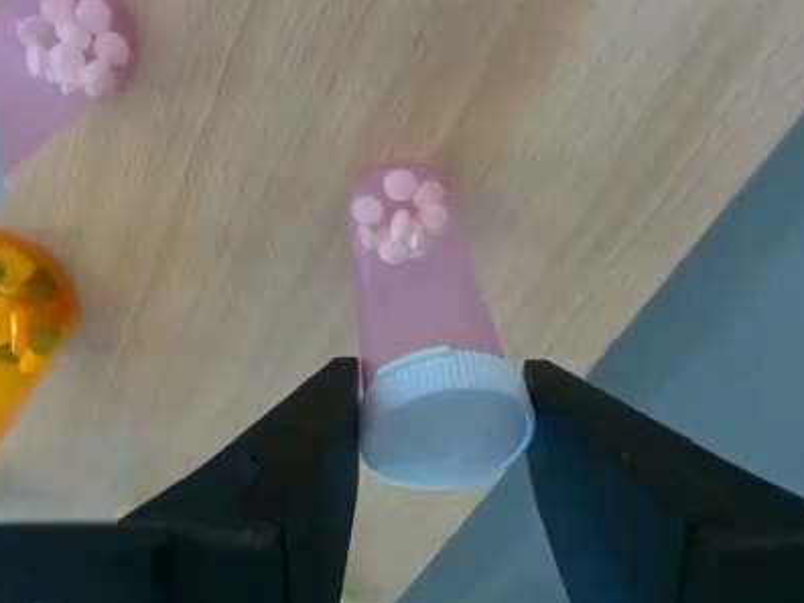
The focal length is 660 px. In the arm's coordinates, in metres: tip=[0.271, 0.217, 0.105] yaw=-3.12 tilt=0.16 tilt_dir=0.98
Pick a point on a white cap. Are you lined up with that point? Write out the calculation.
White cap: pixel (445, 423)
Going straight down, the gripper lands at: (444, 386)
Error right in the image ≈ 0.000 m
Error up in the image ≈ 0.005 m (measured in the arm's xy plane; from this camera angle, the point appears below the landing spot)
Image right, in the arm's axes = (cos(yaw), sin(yaw)) = (cos(-3.12), sin(-3.12)) = (-1.000, -0.022)
Image up, in the arm's axes = (-sin(yaw), cos(yaw)) = (0.022, -1.000)
Move = error right * image right + error up * image up = 0.000 * (-1.000, -0.022) + 0.005 * (0.022, -1.000) = (0.000, -0.005) m
New position = tip + move = (0.271, 0.217) + (0.000, -0.005) = (0.271, 0.212) m
Length of the move = sqrt(0.000^2 + (-0.005)^2) = 0.005 m
Lined up (within 0.02 m)? 0.005 < 0.02, so yes
